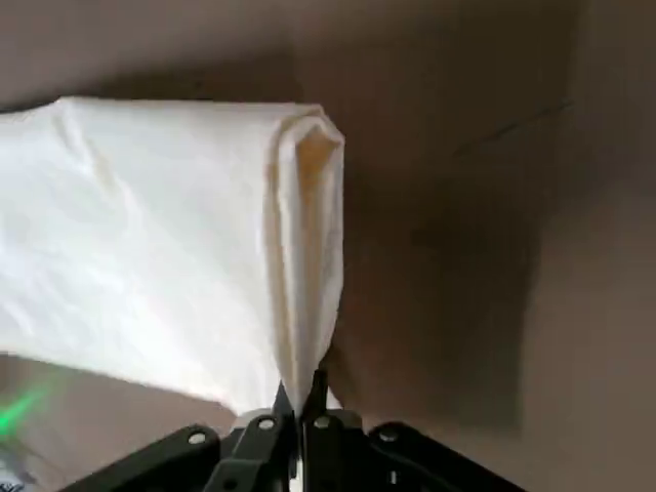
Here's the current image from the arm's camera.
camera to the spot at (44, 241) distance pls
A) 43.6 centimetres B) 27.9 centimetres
B)
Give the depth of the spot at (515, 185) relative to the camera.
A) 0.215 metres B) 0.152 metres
B)
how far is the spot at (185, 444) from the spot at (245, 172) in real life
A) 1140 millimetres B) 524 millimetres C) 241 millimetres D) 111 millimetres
D)
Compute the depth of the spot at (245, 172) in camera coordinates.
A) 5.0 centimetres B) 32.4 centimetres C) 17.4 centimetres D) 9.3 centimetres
C)
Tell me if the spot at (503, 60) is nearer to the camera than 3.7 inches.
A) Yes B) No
B)
